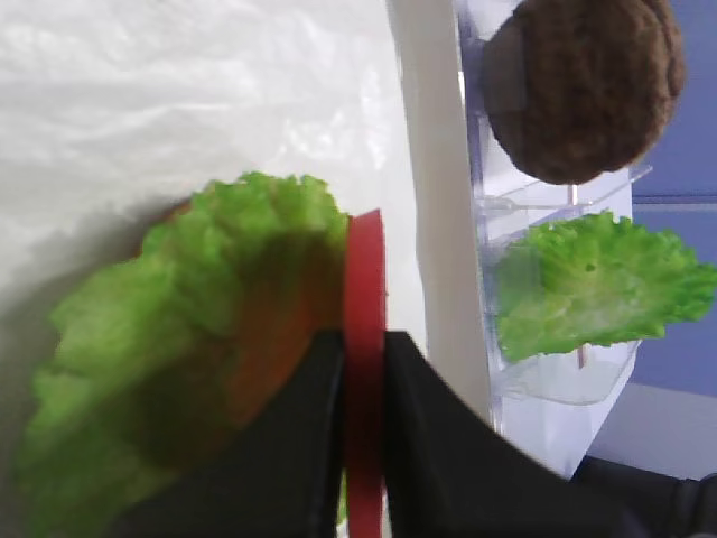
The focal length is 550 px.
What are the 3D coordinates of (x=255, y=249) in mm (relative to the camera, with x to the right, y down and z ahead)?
(-26, 1, 138)

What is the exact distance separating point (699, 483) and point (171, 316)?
1.543 feet

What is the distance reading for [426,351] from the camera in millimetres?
250

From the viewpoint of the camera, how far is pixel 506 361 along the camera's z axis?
1.034 ft

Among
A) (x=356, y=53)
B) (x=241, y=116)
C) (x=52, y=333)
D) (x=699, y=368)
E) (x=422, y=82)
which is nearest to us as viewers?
(x=52, y=333)

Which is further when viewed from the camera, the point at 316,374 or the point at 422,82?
the point at 422,82

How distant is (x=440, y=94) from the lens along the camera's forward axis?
230 millimetres

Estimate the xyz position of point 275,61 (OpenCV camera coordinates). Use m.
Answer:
(-0.027, -0.058, 0.175)

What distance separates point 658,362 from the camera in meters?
0.891

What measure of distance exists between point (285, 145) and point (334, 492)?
0.116m

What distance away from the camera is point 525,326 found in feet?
1.001

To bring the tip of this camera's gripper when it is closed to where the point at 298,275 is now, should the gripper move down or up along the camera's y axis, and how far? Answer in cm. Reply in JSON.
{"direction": "up", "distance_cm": 2.0}

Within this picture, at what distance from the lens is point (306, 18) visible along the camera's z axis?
18.6cm

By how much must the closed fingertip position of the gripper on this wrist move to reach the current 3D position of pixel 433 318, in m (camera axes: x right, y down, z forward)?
(0.032, 0.006, 0.129)

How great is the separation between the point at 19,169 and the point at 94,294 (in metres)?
0.035

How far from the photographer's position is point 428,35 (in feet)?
0.744

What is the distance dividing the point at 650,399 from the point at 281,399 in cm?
99.1

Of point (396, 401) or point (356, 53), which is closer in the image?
point (396, 401)

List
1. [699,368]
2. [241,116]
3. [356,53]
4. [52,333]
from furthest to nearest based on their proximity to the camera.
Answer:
[699,368], [356,53], [241,116], [52,333]

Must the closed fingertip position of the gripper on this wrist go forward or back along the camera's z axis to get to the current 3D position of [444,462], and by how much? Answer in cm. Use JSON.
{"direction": "back", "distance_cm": 5.3}

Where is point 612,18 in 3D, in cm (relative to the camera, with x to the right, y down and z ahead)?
(10.8, -9.7, 23.8)

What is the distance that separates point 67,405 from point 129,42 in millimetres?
87

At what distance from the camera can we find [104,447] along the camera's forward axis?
11.3 cm

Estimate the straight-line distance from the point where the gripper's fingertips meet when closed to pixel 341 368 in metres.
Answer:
0.021

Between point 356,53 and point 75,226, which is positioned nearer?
point 75,226

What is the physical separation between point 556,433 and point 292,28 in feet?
1.161

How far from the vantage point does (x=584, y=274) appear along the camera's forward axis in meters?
0.289
